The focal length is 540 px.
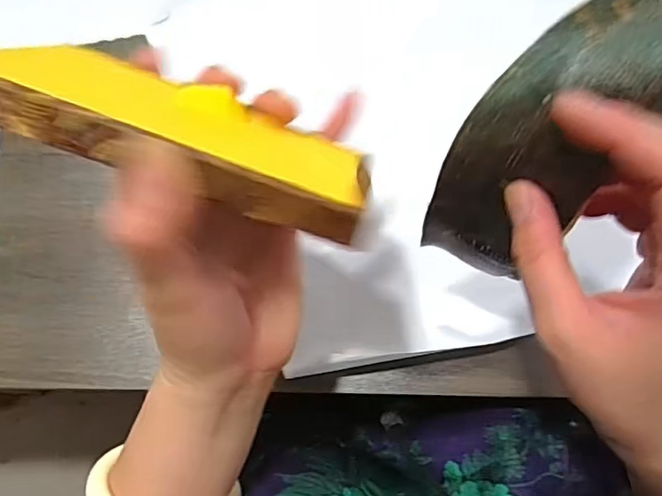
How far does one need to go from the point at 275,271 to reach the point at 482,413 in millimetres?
206

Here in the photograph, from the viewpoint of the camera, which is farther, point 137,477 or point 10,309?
point 10,309

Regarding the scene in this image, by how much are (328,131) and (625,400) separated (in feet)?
0.587

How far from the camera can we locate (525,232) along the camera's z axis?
0.697 feet

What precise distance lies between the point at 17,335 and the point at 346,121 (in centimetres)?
27.2

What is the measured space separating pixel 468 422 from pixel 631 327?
0.693 feet

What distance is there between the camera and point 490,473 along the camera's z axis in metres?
0.344

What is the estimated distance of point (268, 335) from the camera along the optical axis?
24.6 cm

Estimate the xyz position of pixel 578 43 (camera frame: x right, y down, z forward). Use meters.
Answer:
(0.091, -0.072, 0.206)

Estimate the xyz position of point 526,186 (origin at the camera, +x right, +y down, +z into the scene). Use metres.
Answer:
(0.078, -0.023, 0.216)

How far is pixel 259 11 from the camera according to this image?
1.400ft

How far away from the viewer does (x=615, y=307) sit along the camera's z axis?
194 mm

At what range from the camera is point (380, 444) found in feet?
1.298

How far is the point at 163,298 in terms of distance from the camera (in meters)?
0.196

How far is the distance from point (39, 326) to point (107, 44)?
20.9 centimetres

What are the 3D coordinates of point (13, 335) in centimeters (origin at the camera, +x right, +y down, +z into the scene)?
(-21.6, 6.3, 37.4)

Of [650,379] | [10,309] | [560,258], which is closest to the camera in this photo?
[650,379]

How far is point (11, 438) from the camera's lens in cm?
109.7

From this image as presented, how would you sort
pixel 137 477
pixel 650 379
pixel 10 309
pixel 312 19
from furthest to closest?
pixel 312 19 → pixel 10 309 → pixel 137 477 → pixel 650 379

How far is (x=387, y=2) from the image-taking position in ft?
1.381

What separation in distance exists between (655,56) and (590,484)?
0.262m

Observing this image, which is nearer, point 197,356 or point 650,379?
point 650,379

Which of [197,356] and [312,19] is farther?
[312,19]
